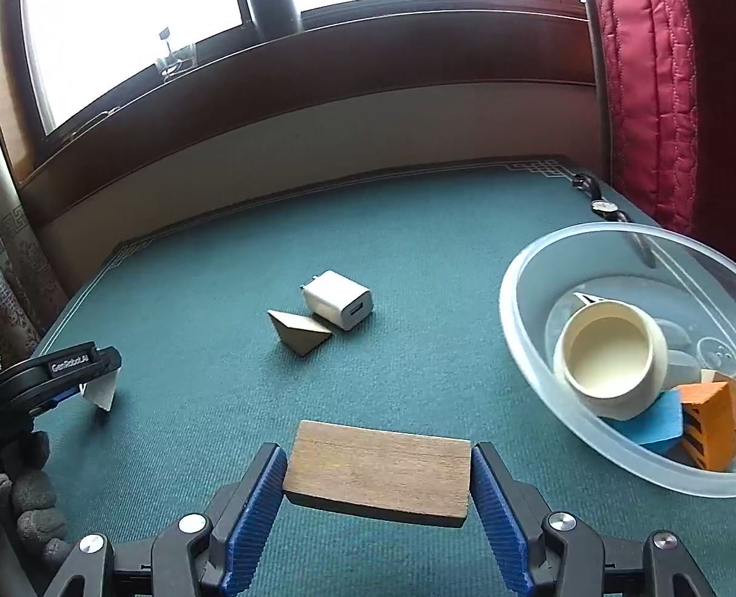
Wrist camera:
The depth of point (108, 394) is 9 inches.
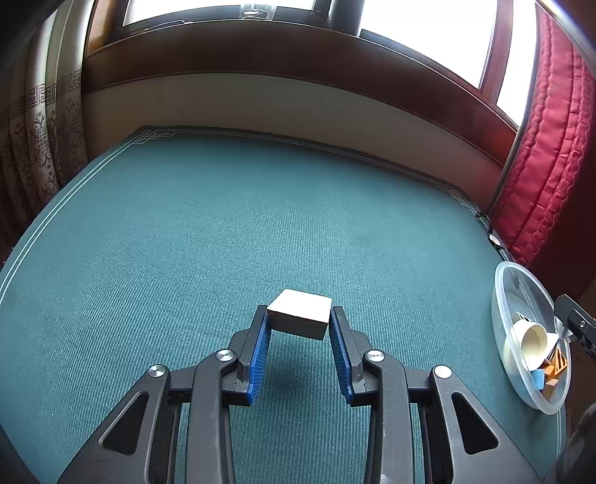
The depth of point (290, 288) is 7 inches.
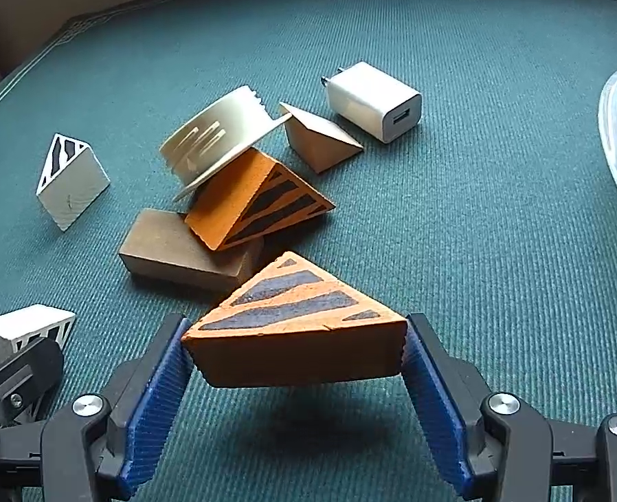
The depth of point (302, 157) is 8 inches.
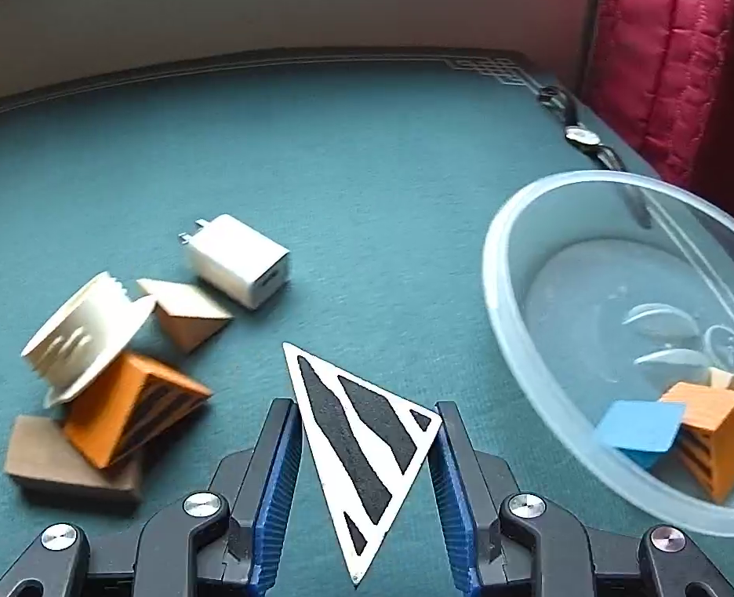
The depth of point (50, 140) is 13 inches.
